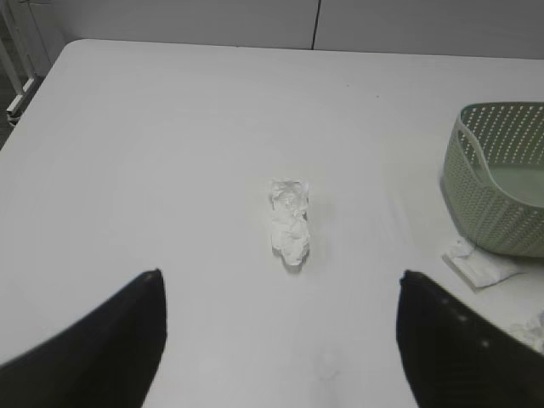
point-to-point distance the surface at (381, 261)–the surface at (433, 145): 8.5 inches.
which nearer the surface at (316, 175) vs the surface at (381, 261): The surface at (381, 261).
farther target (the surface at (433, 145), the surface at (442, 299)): The surface at (433, 145).
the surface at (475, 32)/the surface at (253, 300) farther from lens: The surface at (475, 32).
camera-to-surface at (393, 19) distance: 26.9 inches.
